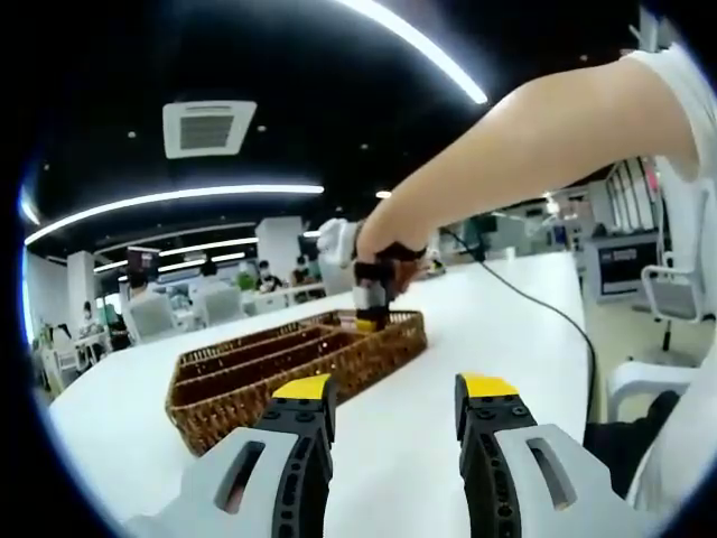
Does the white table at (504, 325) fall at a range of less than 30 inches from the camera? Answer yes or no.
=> Yes
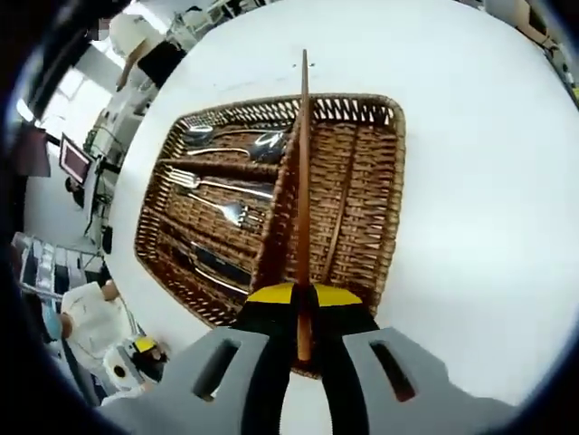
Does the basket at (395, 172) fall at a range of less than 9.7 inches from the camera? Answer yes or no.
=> Yes
